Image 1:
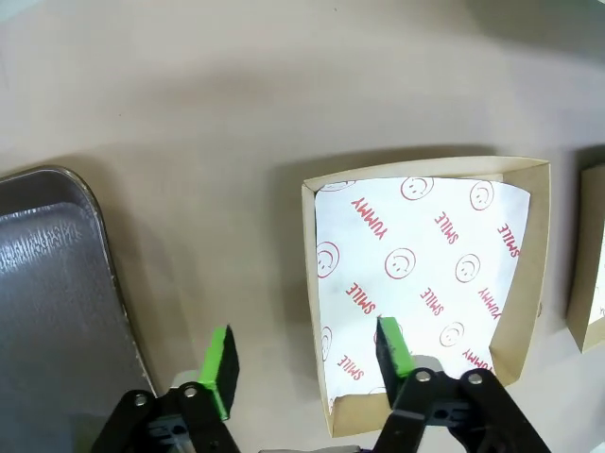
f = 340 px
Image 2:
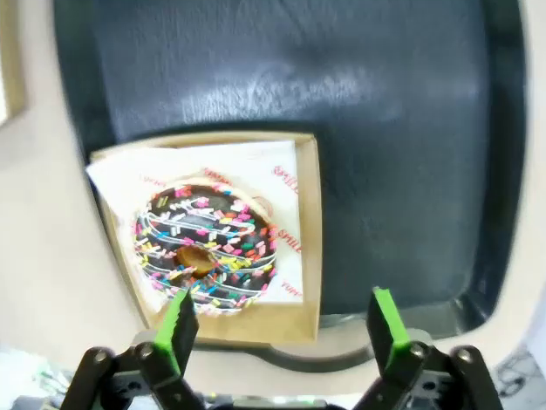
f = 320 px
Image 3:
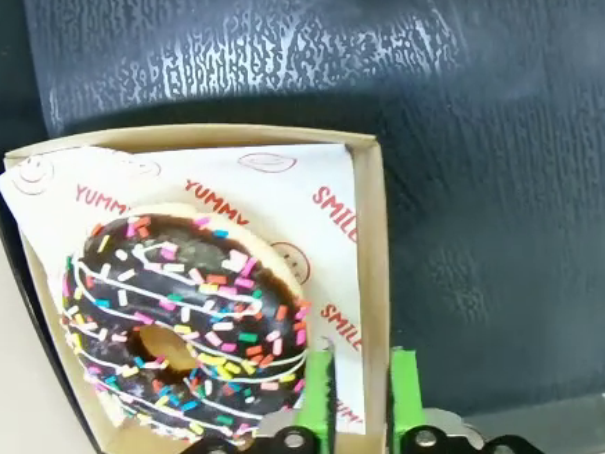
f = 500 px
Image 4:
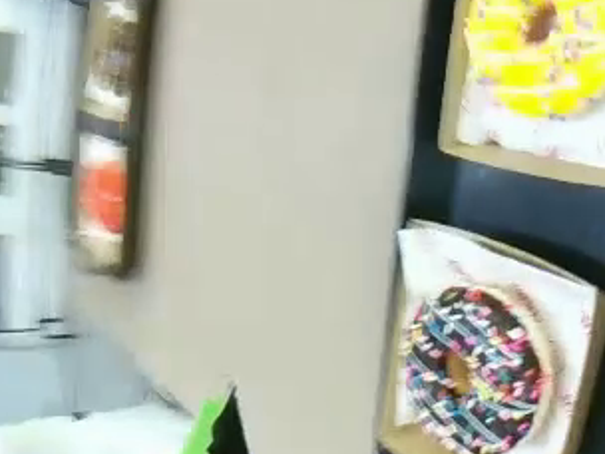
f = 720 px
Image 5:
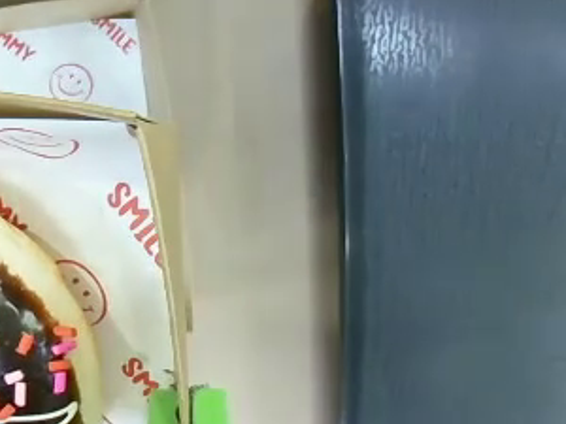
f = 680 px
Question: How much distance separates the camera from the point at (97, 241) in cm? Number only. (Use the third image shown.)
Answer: 14.8

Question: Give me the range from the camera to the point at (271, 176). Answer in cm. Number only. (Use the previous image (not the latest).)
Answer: 60.0

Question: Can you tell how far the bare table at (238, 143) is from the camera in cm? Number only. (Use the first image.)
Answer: 15.7

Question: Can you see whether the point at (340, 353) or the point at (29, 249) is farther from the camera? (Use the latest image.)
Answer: point at (340, 353)

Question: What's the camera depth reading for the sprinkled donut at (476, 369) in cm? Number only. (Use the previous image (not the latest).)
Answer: 35.3

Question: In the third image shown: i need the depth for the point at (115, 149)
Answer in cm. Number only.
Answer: 14.6

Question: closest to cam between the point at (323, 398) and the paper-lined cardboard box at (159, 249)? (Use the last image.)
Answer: paper-lined cardboard box at (159, 249)

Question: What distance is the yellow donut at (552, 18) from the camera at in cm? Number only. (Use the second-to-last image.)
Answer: 31.3

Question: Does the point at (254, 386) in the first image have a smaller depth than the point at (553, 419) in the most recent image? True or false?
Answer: true

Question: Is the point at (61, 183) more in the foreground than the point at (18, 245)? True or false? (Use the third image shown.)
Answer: true

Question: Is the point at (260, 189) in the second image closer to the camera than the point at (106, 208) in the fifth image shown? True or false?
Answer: false

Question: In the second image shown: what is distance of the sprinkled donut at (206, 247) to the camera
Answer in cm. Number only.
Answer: 17.9

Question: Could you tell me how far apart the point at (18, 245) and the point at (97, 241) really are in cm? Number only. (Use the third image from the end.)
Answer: 5.2

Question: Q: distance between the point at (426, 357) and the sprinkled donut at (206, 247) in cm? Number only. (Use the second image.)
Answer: 13.2

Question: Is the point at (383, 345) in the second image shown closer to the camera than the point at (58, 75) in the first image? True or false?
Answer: true

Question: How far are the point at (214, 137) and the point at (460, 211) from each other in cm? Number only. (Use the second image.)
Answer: 17.2

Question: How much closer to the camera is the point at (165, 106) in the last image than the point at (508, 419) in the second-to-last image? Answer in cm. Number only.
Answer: 6.3

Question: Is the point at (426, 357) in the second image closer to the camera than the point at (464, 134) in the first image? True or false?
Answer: true

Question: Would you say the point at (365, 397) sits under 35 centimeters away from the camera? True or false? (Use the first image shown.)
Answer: true

